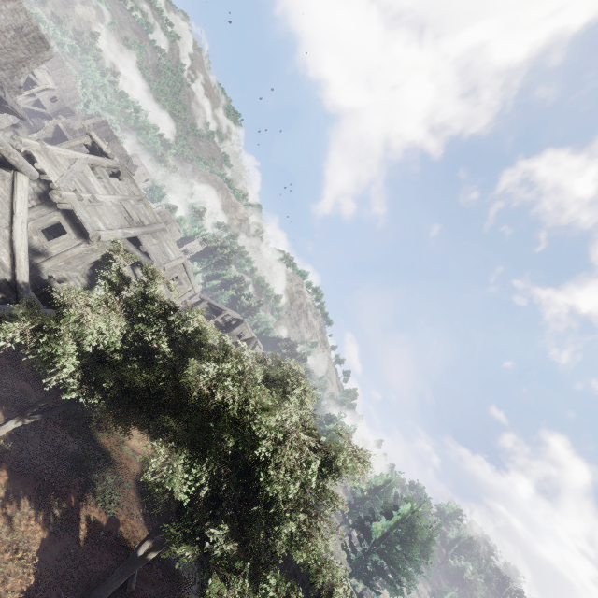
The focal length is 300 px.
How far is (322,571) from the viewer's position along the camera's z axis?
21.8 feet

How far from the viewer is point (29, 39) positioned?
22.4 metres

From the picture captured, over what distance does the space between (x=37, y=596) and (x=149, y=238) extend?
1566cm

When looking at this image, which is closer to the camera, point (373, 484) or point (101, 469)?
point (101, 469)

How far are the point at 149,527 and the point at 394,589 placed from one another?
63.7 ft

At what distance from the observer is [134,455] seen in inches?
632

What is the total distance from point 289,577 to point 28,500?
9215 millimetres

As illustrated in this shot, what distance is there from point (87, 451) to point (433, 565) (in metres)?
54.0

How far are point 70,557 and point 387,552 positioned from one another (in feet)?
76.4

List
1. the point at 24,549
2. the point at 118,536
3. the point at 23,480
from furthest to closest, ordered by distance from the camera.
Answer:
the point at 118,536, the point at 23,480, the point at 24,549

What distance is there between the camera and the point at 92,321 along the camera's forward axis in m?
7.84

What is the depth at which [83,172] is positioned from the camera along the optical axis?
51.6 ft

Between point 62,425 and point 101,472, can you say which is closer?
point 101,472

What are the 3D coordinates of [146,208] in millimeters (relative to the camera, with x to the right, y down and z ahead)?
(-9891, -5838, 19359)

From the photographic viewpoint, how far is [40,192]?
13875 mm

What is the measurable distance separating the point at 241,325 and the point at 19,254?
29.3m

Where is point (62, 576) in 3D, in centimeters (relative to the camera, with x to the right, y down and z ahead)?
(-644, 754, 813)

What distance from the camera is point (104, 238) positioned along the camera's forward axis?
1447 centimetres

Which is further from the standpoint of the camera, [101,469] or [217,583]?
[101,469]

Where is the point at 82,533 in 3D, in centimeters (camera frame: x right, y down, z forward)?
(-700, 758, 968)

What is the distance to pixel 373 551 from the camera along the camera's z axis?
2352cm

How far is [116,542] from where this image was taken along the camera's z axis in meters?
10.5

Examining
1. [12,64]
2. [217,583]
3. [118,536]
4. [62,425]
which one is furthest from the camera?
[12,64]
